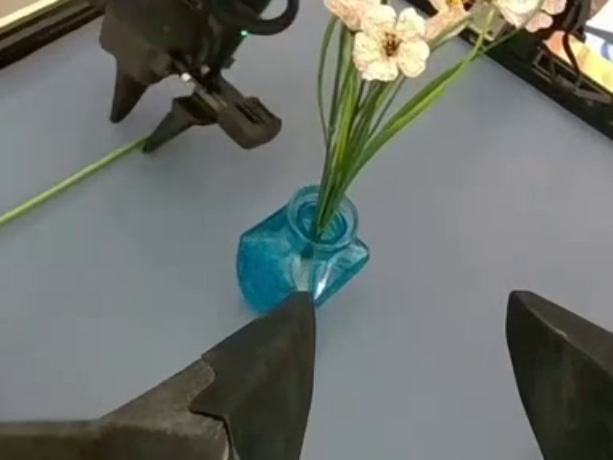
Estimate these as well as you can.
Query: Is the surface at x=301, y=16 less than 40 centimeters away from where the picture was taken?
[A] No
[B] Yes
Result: A
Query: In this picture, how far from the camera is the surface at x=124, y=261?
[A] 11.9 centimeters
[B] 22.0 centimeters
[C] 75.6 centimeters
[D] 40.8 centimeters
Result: D
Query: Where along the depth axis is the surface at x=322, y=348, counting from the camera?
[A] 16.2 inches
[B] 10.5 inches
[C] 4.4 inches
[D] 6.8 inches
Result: A
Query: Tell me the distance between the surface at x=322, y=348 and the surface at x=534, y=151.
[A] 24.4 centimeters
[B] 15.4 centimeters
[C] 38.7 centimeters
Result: C
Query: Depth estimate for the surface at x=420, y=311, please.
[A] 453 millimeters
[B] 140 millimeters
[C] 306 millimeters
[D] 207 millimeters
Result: A
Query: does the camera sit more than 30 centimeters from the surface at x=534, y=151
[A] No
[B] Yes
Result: B
